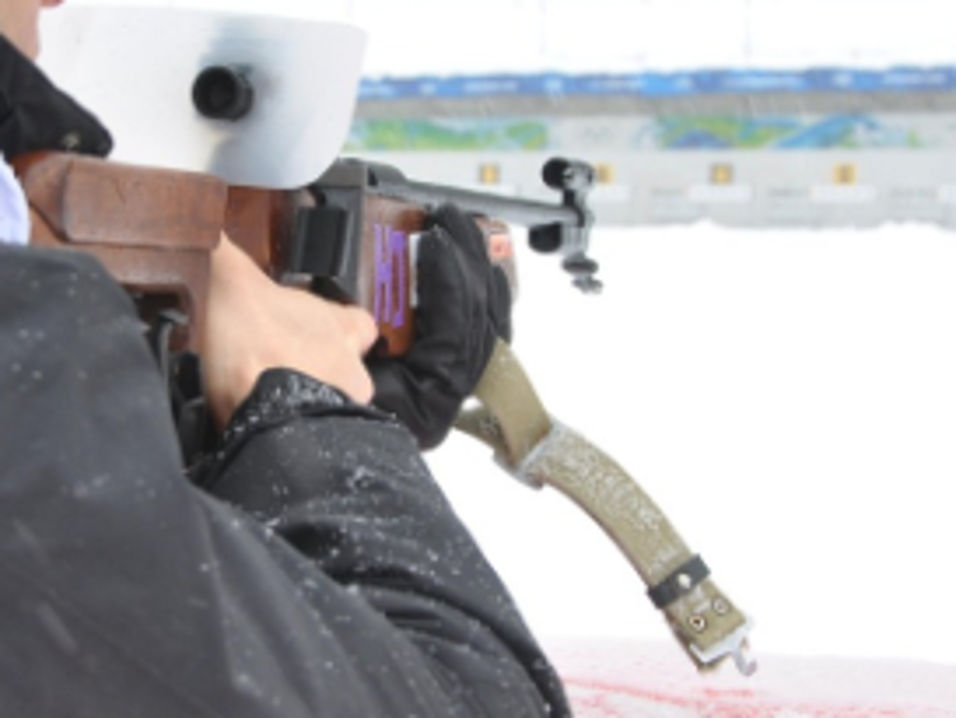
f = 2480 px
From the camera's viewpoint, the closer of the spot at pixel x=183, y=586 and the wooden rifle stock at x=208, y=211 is the spot at pixel x=183, y=586.
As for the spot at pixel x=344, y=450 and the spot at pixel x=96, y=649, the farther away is the spot at pixel x=344, y=450.
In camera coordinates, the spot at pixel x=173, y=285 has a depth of 1.87 m.
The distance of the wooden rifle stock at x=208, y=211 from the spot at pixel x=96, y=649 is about 0.57 m.
